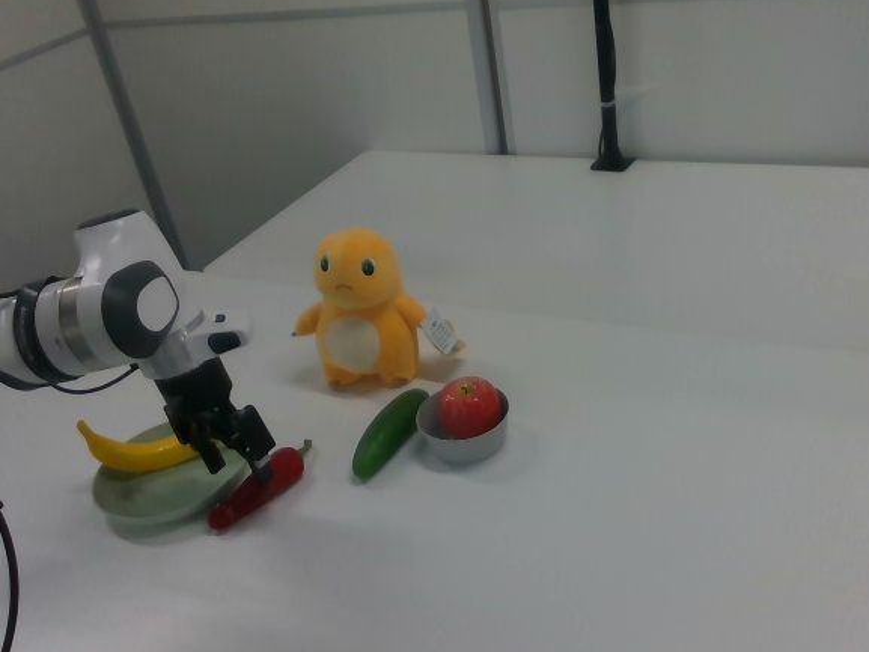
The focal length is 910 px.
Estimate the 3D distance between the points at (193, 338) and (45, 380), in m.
0.152
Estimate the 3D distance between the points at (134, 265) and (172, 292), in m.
0.047
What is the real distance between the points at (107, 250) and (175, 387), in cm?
17.7
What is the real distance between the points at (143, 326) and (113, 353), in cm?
3.8
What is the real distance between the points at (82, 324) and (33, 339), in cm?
5.4
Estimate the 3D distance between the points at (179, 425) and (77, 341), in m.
0.259
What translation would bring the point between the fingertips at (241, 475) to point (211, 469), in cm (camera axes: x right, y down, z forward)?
-4.2, -0.5, 1.7
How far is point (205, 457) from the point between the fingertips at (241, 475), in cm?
5.2
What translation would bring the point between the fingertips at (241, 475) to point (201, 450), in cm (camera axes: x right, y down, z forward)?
-5.1, -2.9, 0.5
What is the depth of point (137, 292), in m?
0.882
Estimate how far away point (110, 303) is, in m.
0.865
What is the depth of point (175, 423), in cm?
110.7
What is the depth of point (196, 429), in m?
1.070
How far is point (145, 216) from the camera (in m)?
0.955
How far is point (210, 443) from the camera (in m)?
1.128
